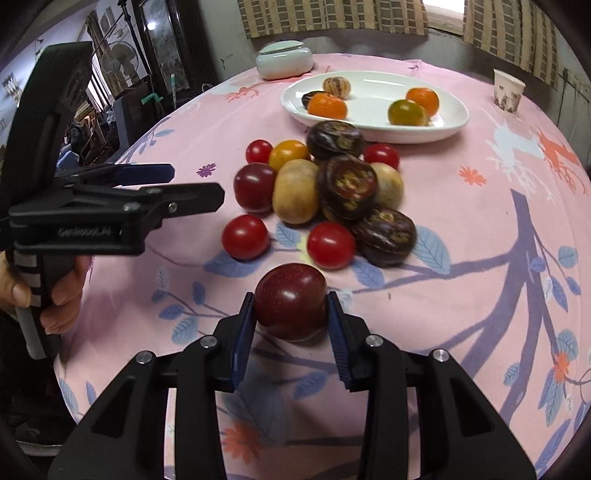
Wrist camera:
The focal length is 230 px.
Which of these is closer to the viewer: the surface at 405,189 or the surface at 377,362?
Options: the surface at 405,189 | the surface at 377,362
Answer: the surface at 377,362
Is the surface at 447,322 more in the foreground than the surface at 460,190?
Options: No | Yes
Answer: Yes
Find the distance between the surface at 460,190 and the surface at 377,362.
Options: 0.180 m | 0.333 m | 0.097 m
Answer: 0.180 m
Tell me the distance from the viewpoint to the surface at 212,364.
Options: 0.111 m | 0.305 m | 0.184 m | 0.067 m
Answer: 0.067 m
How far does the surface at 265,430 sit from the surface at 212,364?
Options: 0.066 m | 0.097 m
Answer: 0.066 m
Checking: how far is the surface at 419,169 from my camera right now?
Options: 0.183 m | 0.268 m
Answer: 0.183 m
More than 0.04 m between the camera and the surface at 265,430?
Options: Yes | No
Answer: Yes
